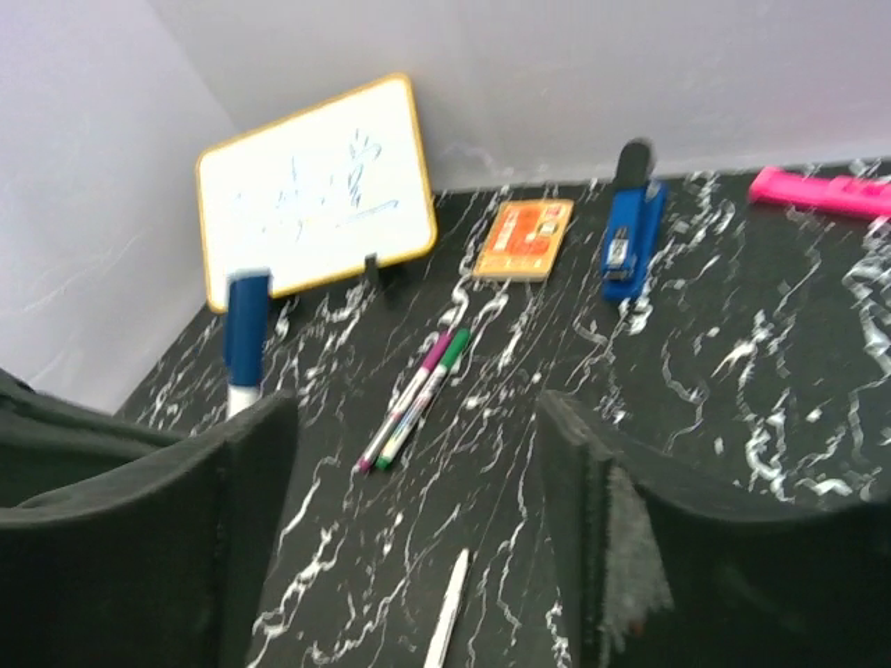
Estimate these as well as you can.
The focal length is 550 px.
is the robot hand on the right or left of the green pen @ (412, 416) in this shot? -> right
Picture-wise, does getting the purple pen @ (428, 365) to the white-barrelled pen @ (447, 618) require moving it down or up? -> down
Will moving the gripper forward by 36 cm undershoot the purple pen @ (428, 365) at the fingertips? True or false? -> false
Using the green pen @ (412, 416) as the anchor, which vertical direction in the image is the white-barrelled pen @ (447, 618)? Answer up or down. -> down
